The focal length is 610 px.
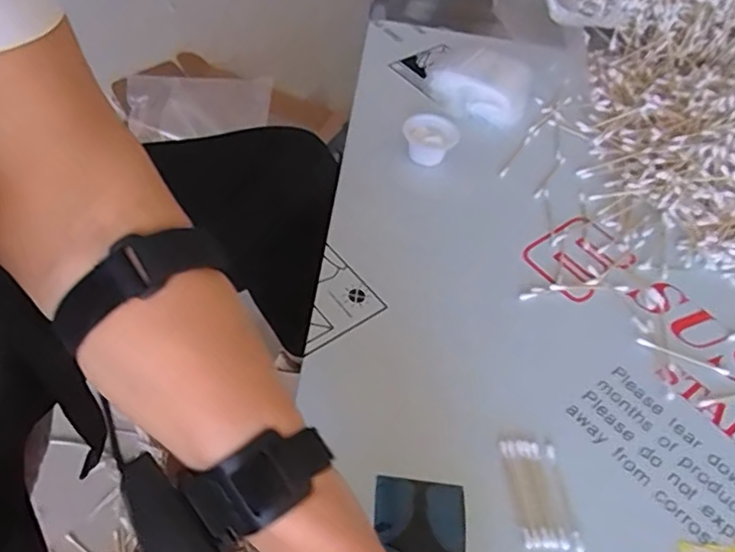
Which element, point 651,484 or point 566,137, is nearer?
point 651,484

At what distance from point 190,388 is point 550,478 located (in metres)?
0.274

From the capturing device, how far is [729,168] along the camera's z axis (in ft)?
1.920

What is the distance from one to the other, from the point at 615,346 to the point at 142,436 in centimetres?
65.2

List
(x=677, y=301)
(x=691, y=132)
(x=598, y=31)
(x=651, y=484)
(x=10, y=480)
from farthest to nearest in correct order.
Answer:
(x=598, y=31), (x=691, y=132), (x=677, y=301), (x=651, y=484), (x=10, y=480)

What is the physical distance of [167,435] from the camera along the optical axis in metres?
0.275

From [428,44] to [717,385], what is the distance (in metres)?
0.493

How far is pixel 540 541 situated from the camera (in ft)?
1.284

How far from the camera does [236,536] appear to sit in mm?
270

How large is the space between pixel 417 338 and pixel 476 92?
30.3 cm

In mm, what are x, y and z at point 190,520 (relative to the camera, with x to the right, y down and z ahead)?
(-81, 111, 265)

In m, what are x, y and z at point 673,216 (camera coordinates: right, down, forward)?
(0.283, -0.054, 0.584)

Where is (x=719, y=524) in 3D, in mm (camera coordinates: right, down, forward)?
(237, 169, 417)

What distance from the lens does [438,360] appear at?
1.549 feet

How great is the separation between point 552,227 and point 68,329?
0.436m

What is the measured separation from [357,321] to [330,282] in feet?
0.138

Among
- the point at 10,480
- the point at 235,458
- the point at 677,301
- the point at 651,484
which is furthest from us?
the point at 677,301

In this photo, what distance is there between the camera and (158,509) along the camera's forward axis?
266 millimetres

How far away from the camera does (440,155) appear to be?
604 mm

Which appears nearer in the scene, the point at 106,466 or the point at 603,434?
the point at 603,434

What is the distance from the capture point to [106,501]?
784 mm

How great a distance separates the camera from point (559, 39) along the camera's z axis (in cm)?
77.5

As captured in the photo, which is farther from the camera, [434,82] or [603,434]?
[434,82]
